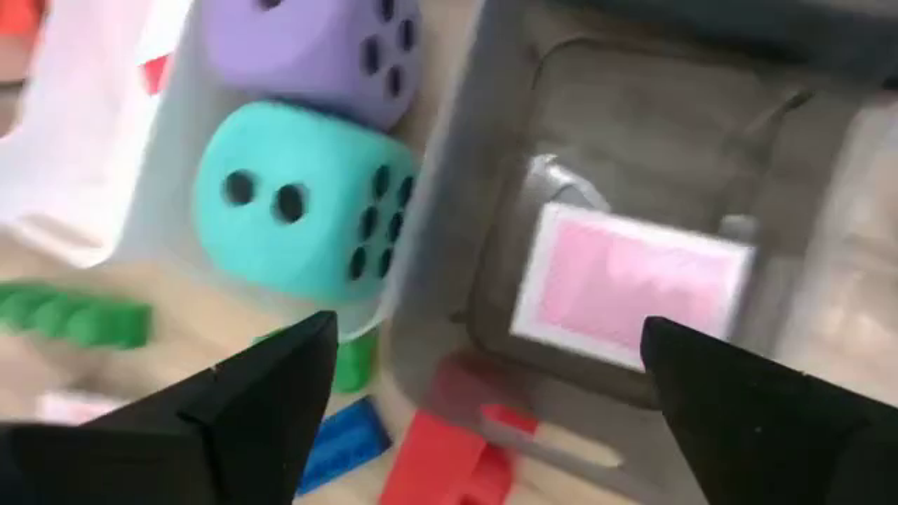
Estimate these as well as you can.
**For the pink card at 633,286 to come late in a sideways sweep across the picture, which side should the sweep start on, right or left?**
left

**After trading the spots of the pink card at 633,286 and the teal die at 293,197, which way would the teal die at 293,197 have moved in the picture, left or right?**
right

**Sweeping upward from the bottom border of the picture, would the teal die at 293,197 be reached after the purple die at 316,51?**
no

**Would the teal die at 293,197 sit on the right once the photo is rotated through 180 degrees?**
yes

